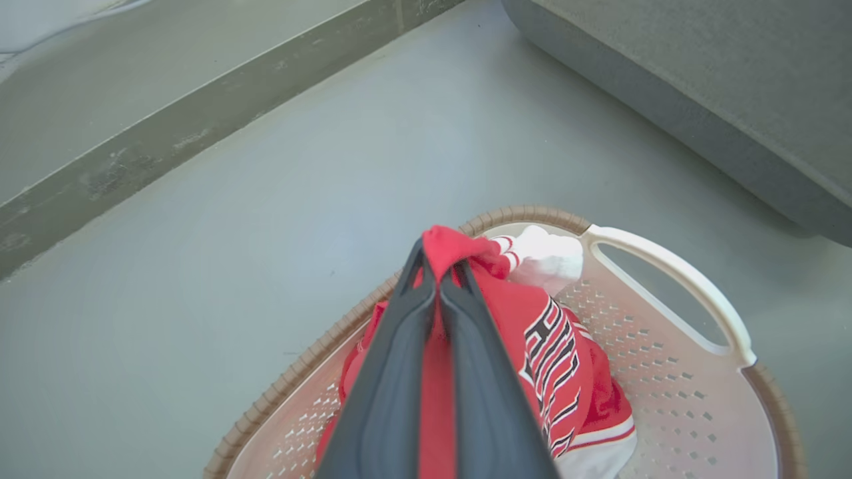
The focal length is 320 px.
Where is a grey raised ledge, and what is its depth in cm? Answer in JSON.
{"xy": [167, 126], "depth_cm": 36.8}
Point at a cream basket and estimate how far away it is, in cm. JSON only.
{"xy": [688, 273], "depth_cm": 17.0}
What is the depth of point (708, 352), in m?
0.18
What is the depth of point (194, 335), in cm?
31.5
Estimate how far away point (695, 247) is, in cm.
35.0
